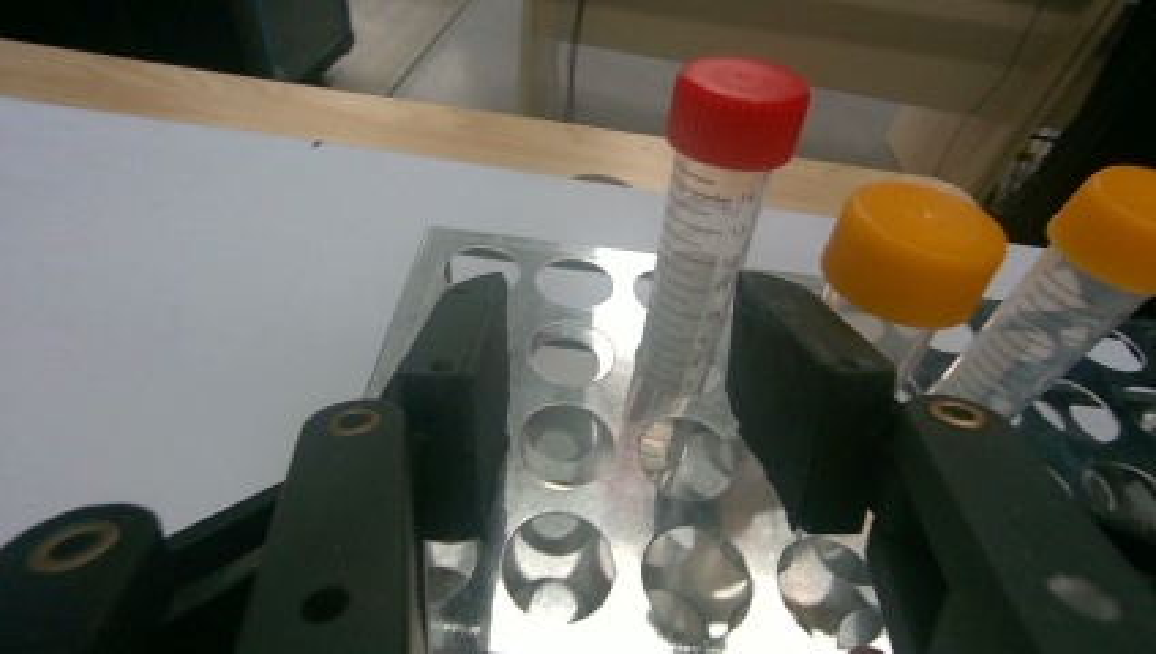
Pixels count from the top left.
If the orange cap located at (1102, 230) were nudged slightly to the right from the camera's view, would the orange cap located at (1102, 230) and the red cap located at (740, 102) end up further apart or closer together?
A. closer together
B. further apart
B.

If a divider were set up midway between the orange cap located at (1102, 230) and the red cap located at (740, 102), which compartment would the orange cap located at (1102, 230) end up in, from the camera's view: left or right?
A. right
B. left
A.

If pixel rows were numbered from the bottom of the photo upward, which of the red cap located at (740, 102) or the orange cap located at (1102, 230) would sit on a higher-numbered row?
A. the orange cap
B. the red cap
B.

